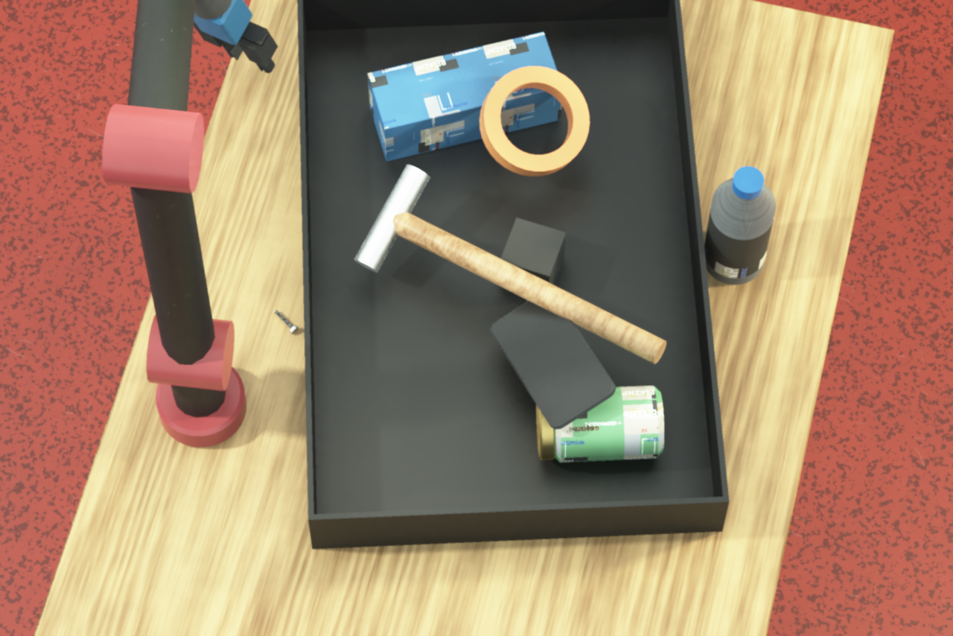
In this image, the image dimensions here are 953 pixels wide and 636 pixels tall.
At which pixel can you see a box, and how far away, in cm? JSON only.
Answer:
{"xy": [456, 96], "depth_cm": 272.2}

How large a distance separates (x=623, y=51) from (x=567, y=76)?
0.222 ft

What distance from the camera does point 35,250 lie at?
3698mm

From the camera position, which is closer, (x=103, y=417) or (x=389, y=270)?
(x=389, y=270)

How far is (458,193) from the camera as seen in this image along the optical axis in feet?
9.01

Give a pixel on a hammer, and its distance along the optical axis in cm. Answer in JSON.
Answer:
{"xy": [492, 268], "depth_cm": 261.9}

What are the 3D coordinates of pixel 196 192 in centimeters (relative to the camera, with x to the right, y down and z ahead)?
(-29.0, -13.0, 274.9)

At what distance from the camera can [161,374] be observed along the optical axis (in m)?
2.50

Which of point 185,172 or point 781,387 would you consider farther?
point 781,387

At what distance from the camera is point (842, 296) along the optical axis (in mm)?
3671

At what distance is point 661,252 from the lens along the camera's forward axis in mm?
2717

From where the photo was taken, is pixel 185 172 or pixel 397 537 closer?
pixel 185 172

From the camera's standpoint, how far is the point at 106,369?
3616 millimetres

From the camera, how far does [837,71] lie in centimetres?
281.9

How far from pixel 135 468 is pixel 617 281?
523mm

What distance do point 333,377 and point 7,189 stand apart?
1232 millimetres

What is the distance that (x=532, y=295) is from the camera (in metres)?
2.61

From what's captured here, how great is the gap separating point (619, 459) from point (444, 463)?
0.17 metres

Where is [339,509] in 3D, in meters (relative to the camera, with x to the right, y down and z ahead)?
(-0.134, 0.187, 2.588)
